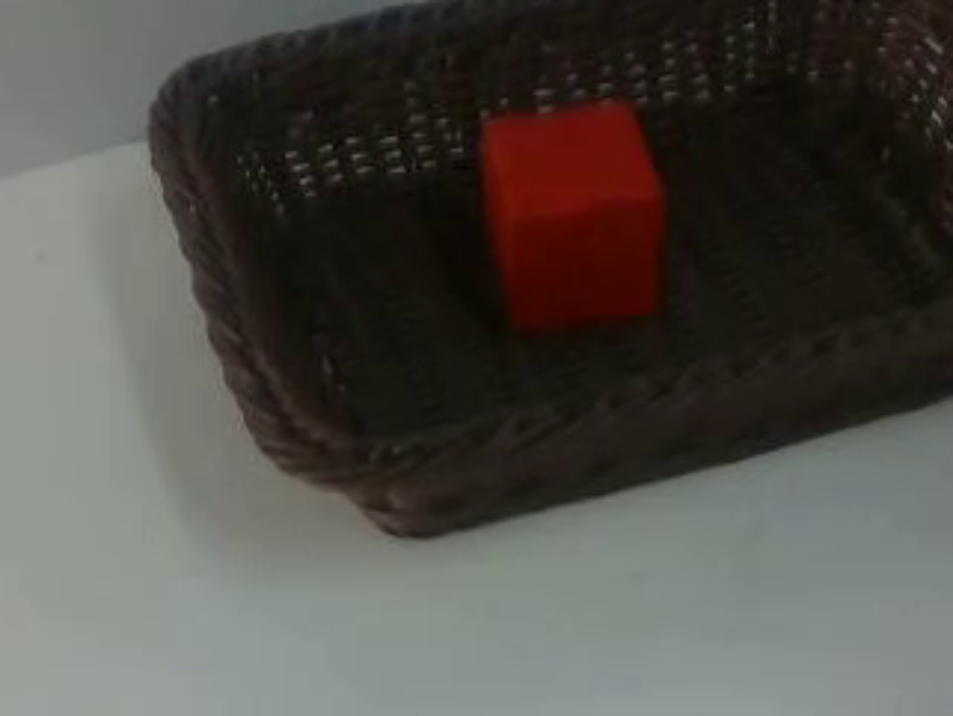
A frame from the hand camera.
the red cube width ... 5 centimeters.
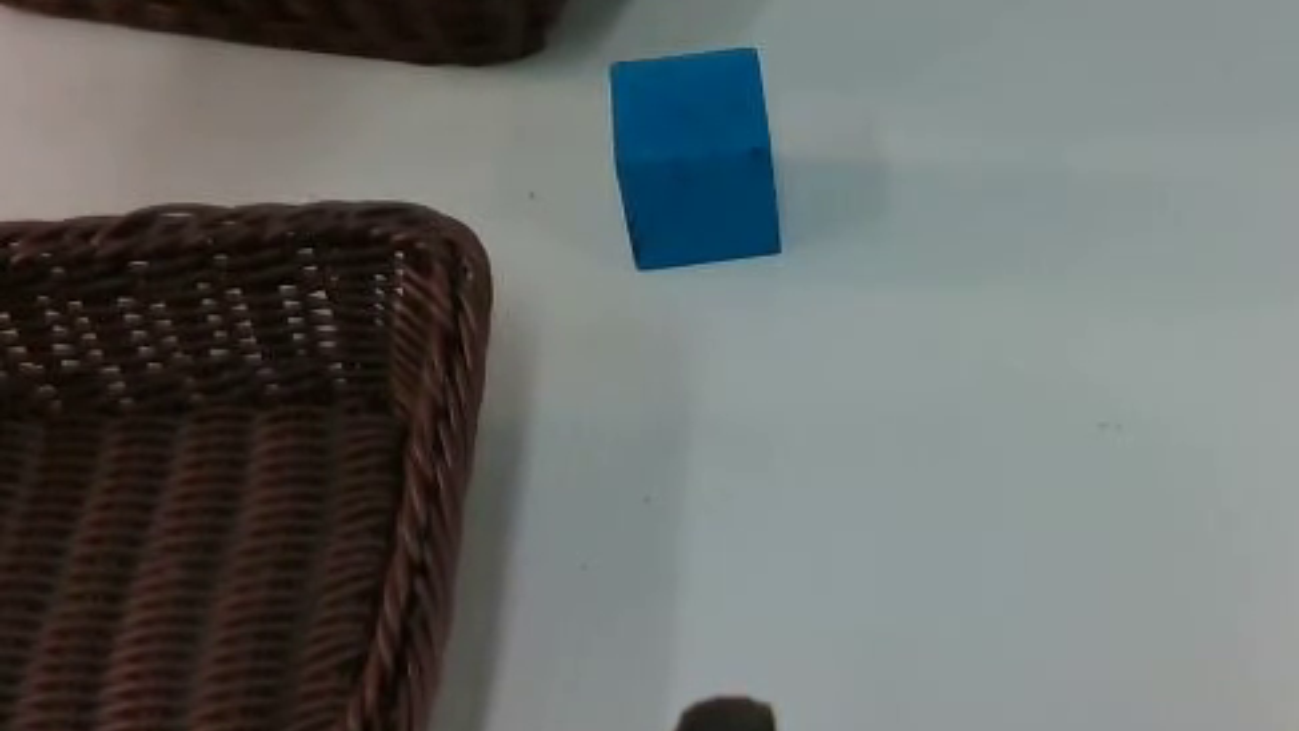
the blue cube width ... 5 centimeters.
